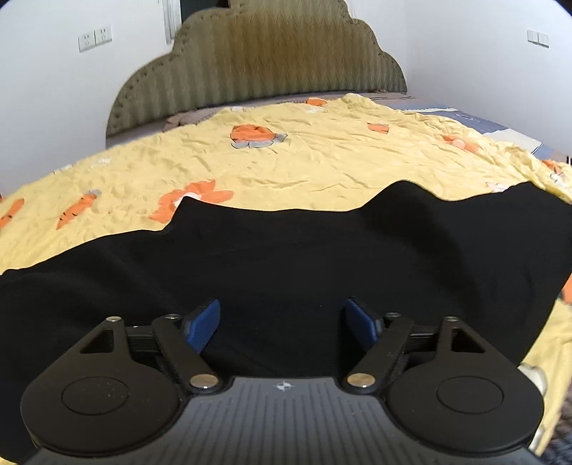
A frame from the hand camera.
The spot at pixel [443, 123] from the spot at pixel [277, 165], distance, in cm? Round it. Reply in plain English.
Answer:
roughly 59 centimetres
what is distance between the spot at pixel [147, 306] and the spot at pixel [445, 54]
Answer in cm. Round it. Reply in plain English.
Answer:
About 242 centimetres, straight-line.
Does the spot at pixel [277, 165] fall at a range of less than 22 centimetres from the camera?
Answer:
No.
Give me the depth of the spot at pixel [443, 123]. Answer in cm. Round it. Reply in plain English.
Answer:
63 centimetres, roughly.
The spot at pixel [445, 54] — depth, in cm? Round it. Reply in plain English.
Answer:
That's 145 centimetres.
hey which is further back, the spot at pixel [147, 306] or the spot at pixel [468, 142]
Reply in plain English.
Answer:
The spot at pixel [468, 142] is deeper.
